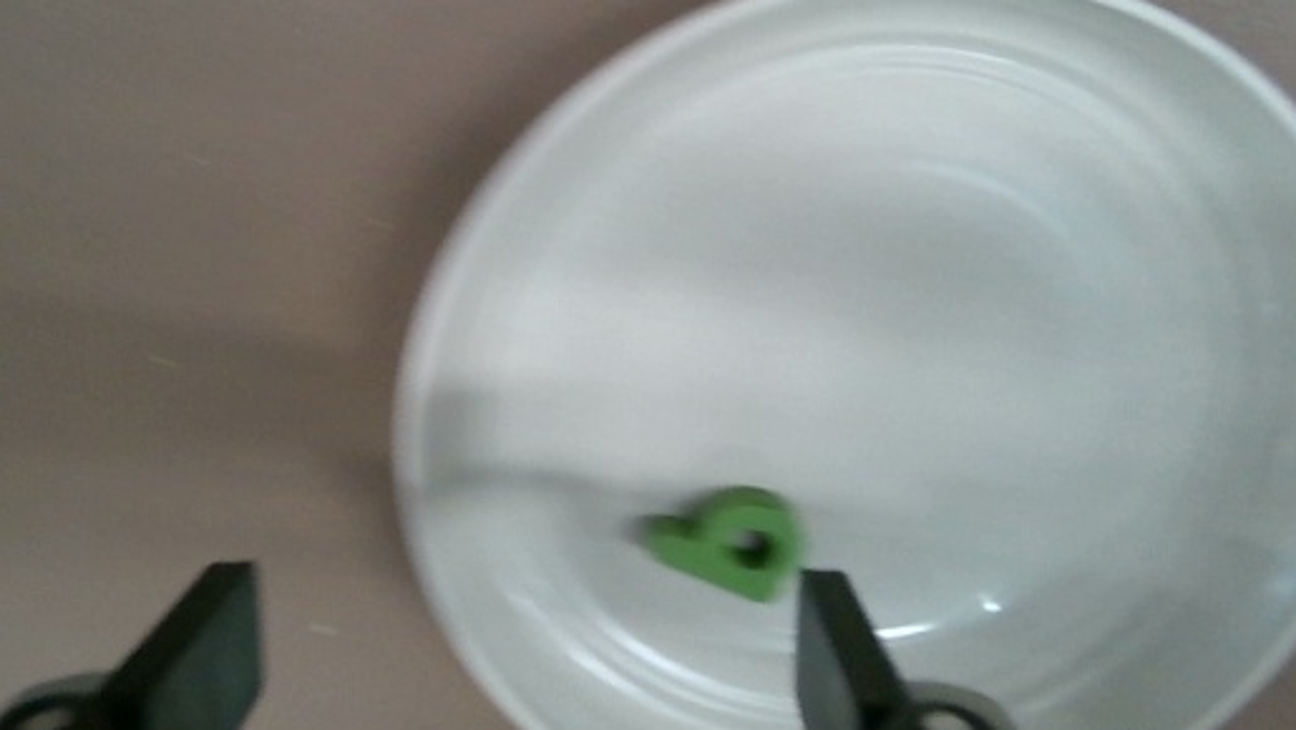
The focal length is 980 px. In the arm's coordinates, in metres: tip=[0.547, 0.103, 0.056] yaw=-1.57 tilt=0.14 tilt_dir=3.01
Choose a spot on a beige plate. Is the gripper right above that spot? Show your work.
Beige plate: pixel (1196, 293)
Spot straight below the gripper: (553, 452)
Offset right in the image ≈ 0.135 m
Offset up in the image ≈ 0.037 m
Image right, in the arm's axes = (cos(yaw), sin(yaw)) = (cos(-1.57), sin(-1.57)) = (0.001, -1.000)
Image up, in the arm's axes = (-sin(yaw), cos(yaw)) = (1.000, 0.001)
Move = offset right × image right + offset up × image up = 0.135 × (0.001, -1.000) + 0.037 × (1.000, 0.001) = (0.037, -0.135) m
Goal = tip + move = (0.547, 0.103) + (0.037, -0.135) = (0.584, -0.032) m
Length of the move = √(0.037² + (-0.135)²) = 0.140 m
Lined up (within 0.02 m)? 0.140 ≥ 0.02, so no
